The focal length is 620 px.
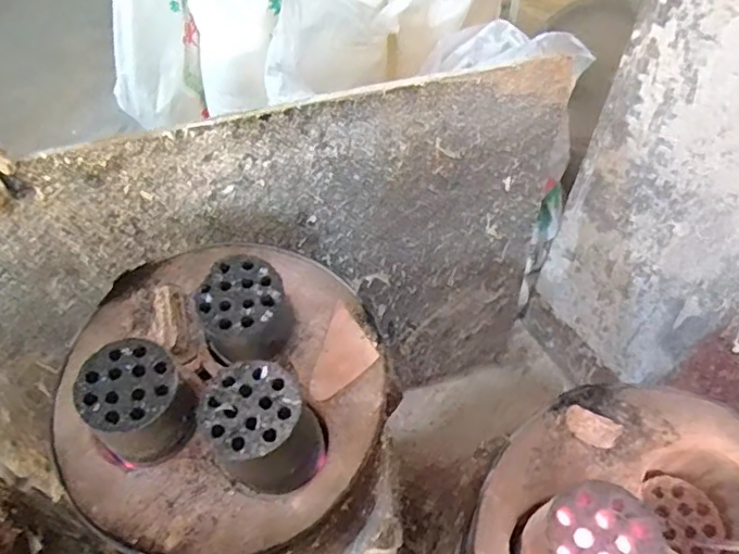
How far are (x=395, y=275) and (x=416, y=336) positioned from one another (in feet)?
0.78

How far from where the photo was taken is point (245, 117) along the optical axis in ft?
2.68

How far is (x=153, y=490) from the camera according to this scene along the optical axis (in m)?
0.63

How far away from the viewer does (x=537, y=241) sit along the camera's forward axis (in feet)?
4.84

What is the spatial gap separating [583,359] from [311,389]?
0.91m

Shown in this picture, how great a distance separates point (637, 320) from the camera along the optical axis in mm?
1168

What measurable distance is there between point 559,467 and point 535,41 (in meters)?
1.03

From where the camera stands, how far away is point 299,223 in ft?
3.28

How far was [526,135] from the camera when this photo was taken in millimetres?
966

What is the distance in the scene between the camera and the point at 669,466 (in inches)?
28.92

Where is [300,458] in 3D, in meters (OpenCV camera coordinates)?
(-0.072, 0.190, 0.644)

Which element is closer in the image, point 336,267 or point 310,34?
point 336,267

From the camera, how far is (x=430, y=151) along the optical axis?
94.2cm

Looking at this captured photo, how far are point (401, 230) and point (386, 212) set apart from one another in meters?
0.06

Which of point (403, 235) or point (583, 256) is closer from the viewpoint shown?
point (403, 235)

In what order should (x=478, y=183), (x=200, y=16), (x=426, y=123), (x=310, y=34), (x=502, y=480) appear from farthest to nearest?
(x=200, y=16), (x=310, y=34), (x=478, y=183), (x=426, y=123), (x=502, y=480)

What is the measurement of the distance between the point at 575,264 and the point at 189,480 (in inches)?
35.58

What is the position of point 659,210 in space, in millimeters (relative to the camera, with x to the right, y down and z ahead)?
(455, -105, 980)

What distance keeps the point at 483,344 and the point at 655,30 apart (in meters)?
0.80

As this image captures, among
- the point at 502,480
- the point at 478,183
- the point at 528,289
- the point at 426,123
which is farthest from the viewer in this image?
the point at 528,289

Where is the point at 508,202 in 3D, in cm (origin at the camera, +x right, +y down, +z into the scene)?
(24.1, -13.0, 108.1)

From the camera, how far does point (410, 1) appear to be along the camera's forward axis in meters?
1.48
